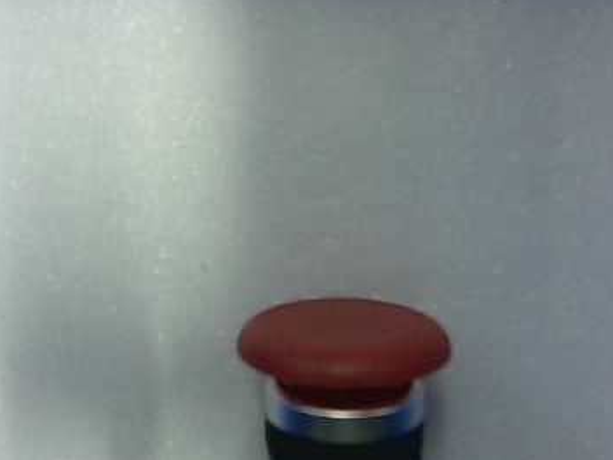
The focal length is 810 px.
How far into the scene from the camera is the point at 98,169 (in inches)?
6.44

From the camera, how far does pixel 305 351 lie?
0.135 metres

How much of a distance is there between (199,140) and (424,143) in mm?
46

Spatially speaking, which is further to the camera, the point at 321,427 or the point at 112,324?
the point at 112,324

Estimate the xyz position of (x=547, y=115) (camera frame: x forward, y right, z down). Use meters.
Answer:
(0.165, 0.048, -0.023)

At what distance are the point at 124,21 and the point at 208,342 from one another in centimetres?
6.8

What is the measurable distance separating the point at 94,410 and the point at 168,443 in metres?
0.017

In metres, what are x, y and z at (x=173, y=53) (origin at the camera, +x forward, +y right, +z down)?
(0.161, -0.027, -0.035)

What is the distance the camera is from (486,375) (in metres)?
0.171

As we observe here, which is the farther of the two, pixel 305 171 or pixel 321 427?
pixel 305 171

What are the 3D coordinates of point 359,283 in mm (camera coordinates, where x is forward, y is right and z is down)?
(168, 11, 11)

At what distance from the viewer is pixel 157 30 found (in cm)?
16.1

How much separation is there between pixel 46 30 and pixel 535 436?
0.131 meters

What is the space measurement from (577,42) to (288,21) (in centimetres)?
5.8

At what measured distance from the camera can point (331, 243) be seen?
16.7 centimetres

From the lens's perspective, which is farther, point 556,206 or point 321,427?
point 556,206

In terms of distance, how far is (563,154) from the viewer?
0.544 ft

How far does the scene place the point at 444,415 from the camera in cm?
17.2

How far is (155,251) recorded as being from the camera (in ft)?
0.545

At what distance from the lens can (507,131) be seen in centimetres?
16.5
